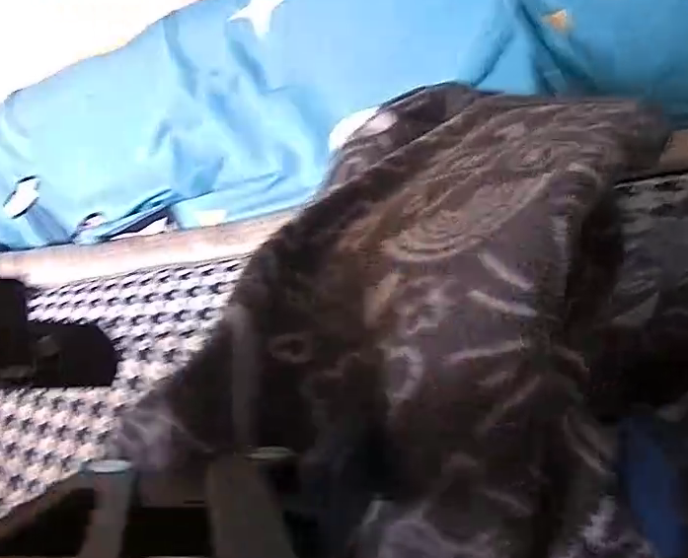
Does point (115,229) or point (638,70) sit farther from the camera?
point (115,229)

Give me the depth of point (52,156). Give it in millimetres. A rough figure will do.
about 649 mm

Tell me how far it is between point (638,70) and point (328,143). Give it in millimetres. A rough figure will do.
about 215 mm

